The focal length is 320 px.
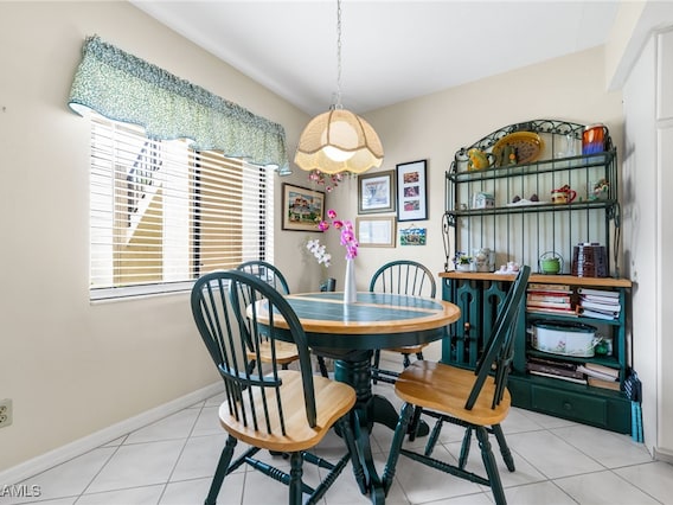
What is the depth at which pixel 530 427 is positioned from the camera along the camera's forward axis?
1969 millimetres

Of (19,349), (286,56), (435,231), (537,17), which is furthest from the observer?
(435,231)

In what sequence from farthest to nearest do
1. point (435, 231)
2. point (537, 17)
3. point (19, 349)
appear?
point (435, 231)
point (537, 17)
point (19, 349)

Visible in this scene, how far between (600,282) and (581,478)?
1085mm

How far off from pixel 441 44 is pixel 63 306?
288 centimetres

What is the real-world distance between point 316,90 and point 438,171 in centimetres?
136

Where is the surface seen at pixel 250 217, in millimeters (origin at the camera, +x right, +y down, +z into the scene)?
(-782, -318, 2894)

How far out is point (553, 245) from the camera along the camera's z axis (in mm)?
2402

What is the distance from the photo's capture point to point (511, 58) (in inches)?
96.5

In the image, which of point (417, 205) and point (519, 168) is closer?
point (519, 168)

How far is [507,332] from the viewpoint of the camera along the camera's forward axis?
1.23m

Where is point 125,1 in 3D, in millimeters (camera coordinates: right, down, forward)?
(-1258, -1491, 1893)

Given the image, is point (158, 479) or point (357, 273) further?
point (357, 273)

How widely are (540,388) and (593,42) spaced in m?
2.43

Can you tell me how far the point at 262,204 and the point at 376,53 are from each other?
157cm

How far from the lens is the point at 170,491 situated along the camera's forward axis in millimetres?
1427

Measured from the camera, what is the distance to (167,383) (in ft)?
7.00

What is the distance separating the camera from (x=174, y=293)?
7.20 ft

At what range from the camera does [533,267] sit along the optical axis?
2.49 meters

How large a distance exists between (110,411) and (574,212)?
10.9 ft

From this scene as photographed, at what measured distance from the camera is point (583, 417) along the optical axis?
6.49 ft

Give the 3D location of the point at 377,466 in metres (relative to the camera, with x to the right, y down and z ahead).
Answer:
(0.21, 1.08, 1.60)

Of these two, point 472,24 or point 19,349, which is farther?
point 472,24
